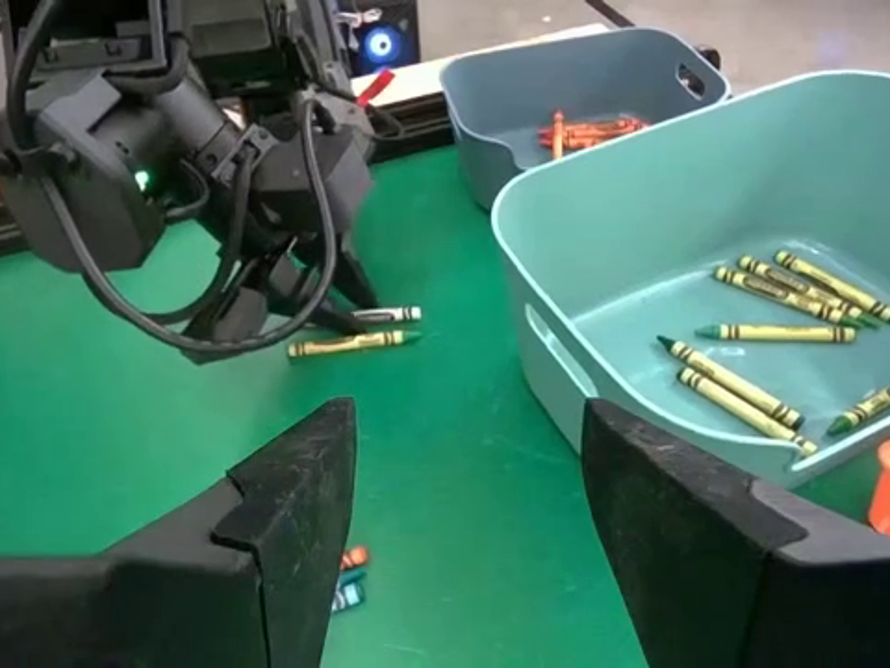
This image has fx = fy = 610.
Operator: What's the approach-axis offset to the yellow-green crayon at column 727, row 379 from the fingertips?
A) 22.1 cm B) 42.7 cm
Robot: A
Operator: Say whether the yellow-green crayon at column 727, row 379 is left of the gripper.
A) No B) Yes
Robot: A
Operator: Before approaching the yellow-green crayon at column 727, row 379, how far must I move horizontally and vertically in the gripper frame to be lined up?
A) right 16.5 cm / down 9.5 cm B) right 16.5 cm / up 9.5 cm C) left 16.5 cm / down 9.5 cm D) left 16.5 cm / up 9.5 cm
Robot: A
